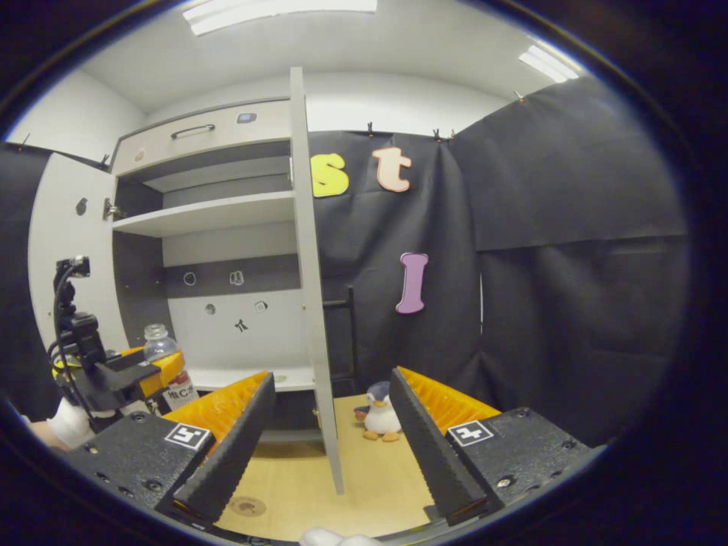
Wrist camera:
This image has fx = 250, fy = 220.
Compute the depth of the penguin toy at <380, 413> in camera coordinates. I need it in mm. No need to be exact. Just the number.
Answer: 659
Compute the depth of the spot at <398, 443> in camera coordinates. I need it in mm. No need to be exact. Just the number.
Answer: 622
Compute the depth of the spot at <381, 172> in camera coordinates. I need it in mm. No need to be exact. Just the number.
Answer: 1045
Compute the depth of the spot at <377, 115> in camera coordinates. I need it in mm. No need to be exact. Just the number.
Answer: 1082
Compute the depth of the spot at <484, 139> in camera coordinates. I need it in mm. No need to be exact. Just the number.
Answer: 903
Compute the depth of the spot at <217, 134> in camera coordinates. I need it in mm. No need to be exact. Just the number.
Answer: 388
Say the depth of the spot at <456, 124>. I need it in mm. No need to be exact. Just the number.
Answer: 1183
